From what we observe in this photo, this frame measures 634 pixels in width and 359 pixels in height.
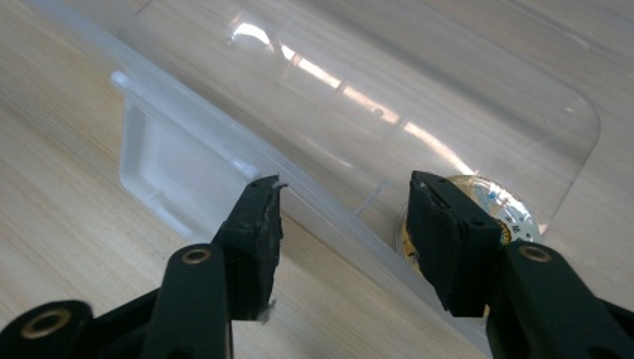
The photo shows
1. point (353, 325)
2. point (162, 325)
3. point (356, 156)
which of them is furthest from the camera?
point (356, 156)

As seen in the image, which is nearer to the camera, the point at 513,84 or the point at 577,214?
the point at 577,214

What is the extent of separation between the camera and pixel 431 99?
213mm

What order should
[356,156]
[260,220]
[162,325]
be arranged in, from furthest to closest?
[356,156] > [260,220] > [162,325]

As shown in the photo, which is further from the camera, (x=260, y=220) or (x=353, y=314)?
(x=353, y=314)

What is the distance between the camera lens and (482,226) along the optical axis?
7.2 cm

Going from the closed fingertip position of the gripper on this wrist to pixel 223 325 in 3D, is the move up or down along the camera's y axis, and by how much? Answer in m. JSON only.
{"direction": "down", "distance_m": 0.016}

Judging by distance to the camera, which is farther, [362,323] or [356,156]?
[356,156]

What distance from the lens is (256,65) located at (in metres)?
0.22

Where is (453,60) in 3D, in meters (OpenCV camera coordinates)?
(0.093, -0.081, 0.220)

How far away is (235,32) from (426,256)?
0.21 m

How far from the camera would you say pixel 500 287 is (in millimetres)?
70

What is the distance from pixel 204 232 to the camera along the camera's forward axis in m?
0.19

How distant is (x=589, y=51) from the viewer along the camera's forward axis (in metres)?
0.22

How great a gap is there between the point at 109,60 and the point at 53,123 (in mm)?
56

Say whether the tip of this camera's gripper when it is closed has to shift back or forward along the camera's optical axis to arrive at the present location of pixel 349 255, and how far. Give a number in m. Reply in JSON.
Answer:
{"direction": "forward", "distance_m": 0.076}

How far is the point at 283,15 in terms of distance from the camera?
23.2 centimetres

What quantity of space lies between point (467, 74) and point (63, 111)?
10.73 inches

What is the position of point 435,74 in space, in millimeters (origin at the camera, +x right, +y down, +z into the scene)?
(80, -71, 218)

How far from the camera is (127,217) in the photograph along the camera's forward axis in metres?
0.20

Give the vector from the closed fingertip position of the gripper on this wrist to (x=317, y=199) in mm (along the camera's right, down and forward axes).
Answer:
(-8, 6, 80)

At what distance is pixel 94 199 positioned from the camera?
20.1 centimetres

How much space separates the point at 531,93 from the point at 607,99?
48 mm

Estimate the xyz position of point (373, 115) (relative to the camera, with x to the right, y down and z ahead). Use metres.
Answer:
(0.037, -0.041, 0.211)

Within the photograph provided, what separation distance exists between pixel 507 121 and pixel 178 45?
0.23 meters

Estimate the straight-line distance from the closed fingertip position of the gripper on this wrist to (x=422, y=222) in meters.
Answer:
0.03
